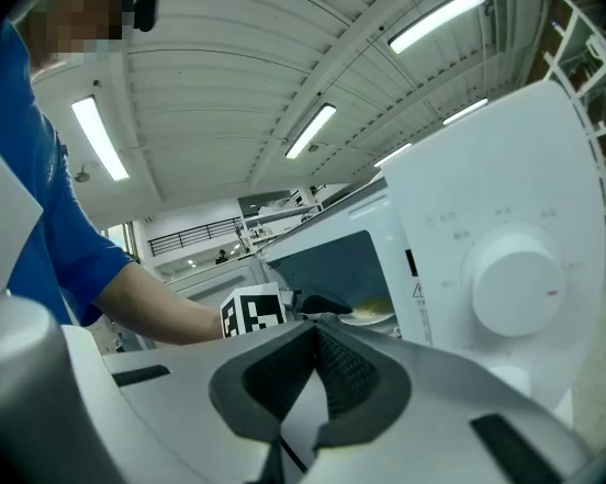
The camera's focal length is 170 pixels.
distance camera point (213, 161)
252.2 cm.
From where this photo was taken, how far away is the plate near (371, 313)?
28.6 cm.
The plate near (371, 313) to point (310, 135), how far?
255.1 cm.
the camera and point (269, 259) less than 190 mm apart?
No.
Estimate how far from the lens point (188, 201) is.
291.4 cm.
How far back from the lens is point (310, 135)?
219.3 cm.
